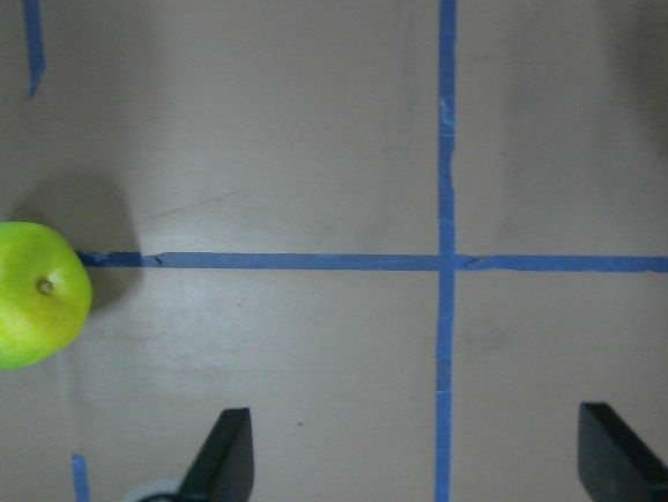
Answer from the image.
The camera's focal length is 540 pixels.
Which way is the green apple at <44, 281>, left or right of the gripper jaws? Left
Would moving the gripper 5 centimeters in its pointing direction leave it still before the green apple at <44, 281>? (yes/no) Yes
